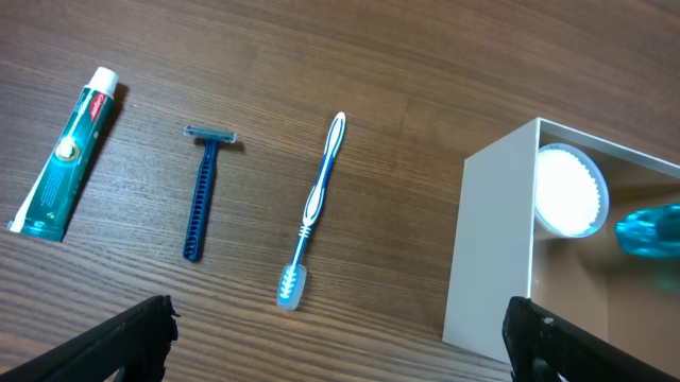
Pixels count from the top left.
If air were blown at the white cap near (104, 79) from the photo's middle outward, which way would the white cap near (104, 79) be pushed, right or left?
left
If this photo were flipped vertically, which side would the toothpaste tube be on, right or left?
left
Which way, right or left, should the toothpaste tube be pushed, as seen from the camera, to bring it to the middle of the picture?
right
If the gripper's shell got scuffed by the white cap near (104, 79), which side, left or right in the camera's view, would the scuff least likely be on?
right
